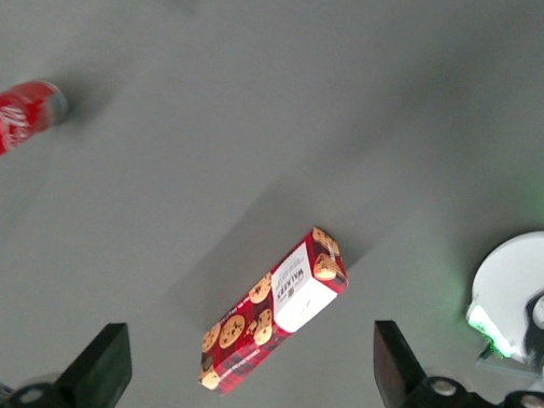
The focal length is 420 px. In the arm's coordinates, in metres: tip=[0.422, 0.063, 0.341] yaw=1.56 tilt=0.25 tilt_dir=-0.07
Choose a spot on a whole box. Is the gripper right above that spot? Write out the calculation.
Whole box: at (274, 314)
Spot straight below the gripper: (270, 112)
Error right in the image ~ 0.003 m
Error up in the image ~ -0.223 m
Image right, in the arm's axes = (cos(yaw), sin(yaw)) = (cos(1.56), sin(1.56)) = (0.011, 1.000)
Image up, in the arm's axes = (-sin(yaw), cos(yaw)) = (-1.000, 0.011)
Move = error right * image right + error up * image up = 0.003 * (0.011, 1.000) + (-0.223) * (-1.000, 0.011) = (0.223, 0.001) m
Target = tip + move = (0.422, 0.063) + (0.223, 0.001) = (0.645, 0.064) m
Distance to move = sqrt(0.223**2 + 0.001**2) = 0.223 m
Lined up (within 0.02 m)? 0.223 >= 0.02, so no
